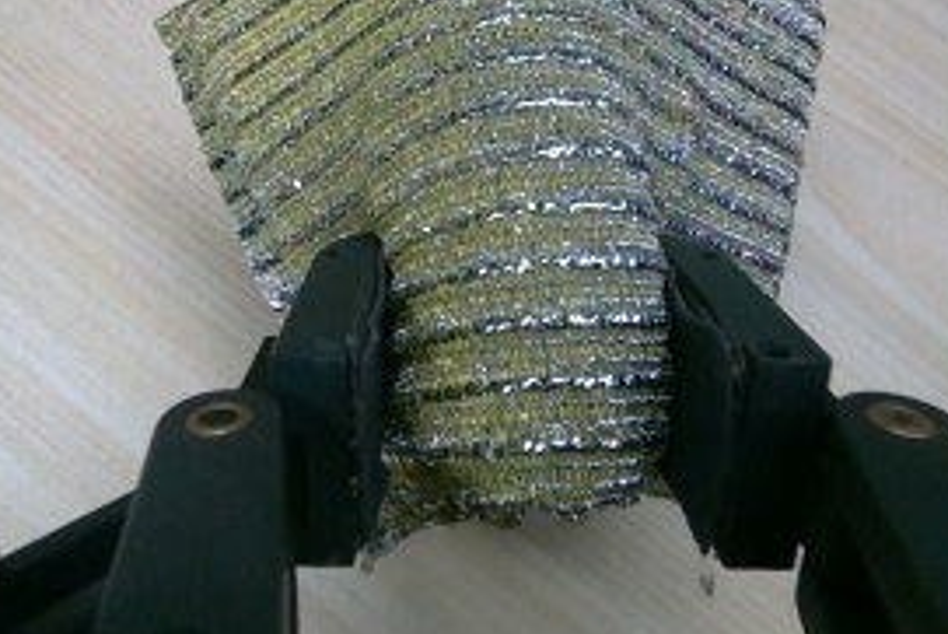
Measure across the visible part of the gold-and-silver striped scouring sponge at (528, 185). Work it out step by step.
True span ~ 9.8 cm
Edge pixels: (268, 295), (816, 65)
Apparent span = sqrt((816 - 268)**2 + (295 - 65)**2) = 594 px
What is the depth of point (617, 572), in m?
0.151
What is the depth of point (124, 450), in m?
0.148
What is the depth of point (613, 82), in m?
0.098
